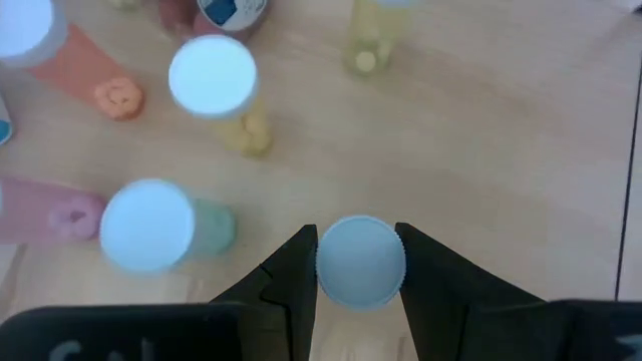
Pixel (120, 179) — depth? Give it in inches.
~5.8 in
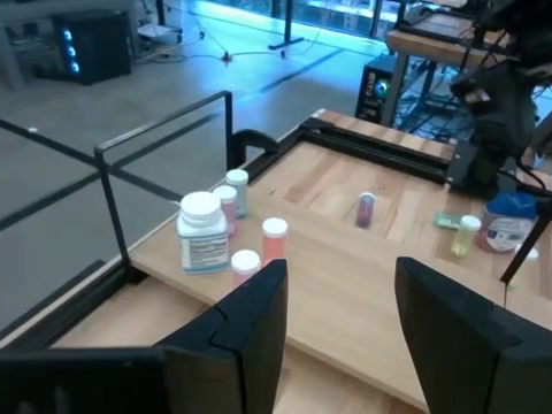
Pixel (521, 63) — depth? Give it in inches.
~12.8 in
